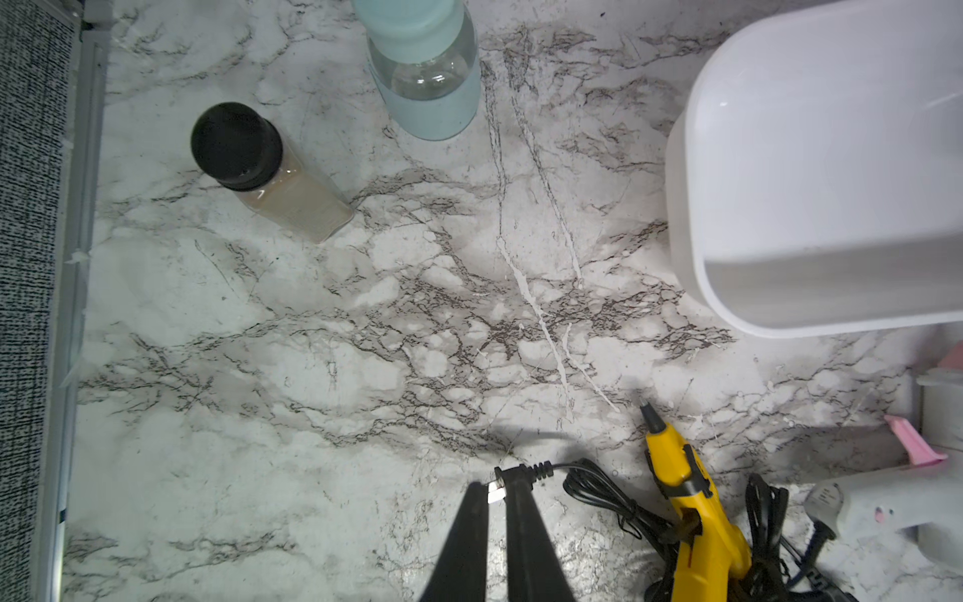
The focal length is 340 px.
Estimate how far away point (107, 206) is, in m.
0.281
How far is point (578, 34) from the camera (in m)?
0.299
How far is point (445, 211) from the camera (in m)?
0.286
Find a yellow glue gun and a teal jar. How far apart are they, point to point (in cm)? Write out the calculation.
Yellow glue gun: at (713, 561), depth ≈ 22.1 cm
Teal jar: at (423, 44), depth ≈ 20.4 cm
Offset across the image ≈ 35.9 cm
Depth offset = 22.1 - 20.4 = 1.7 cm
Total distance = √(offset across the image² + depth offset²) = √(35.9² + 1.7²) = 35.9 cm
